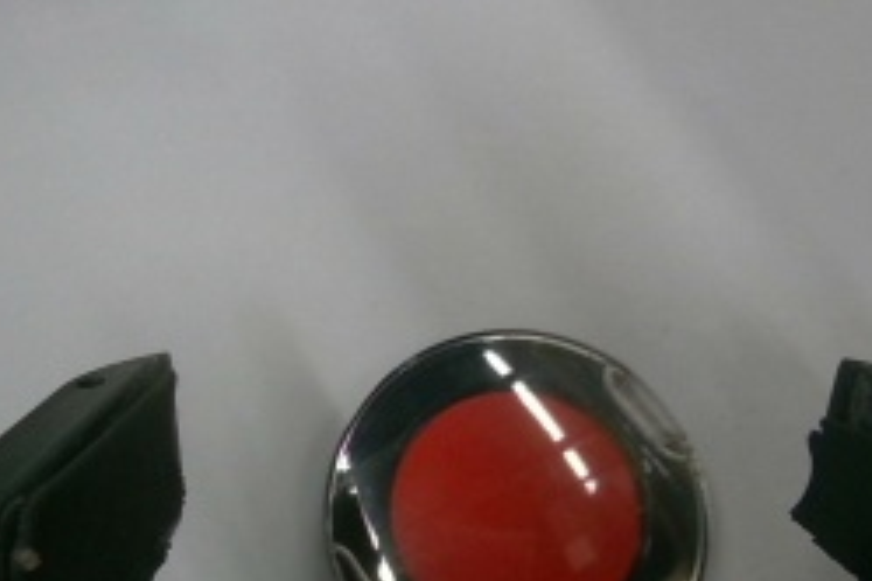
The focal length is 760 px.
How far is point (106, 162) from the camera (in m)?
0.156
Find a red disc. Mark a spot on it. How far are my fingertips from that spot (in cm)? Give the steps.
Where the fingertips would meet: at (479, 400), depth ≈ 11.2 cm
Red disc: at (516, 505), depth ≈ 12.2 cm
Forward = object depth − fingertip depth = 12.2 − 11.2 = 1.0 cm
Right of the fingertips ≈ 0.7 cm
Down from the fingertips ≈ 1.8 cm
Straight-line distance = √(forward² + right² + down²) = √(1.0² + 0.7² + 1.8²) = 2.2 cm
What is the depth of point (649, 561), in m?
0.121
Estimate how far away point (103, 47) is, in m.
0.166
